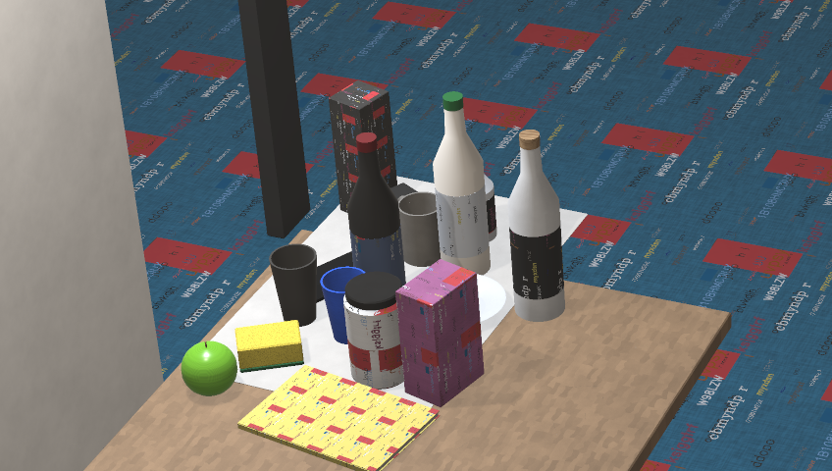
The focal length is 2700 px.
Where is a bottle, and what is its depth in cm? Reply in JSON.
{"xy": [536, 237], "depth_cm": 393.6}
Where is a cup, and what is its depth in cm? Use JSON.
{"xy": [295, 282], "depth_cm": 399.9}
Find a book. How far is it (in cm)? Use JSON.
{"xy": [338, 420], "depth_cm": 382.7}
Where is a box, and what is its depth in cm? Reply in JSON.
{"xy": [356, 119], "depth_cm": 419.0}
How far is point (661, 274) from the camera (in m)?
5.505
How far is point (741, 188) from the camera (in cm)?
576.0
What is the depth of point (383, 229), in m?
3.956
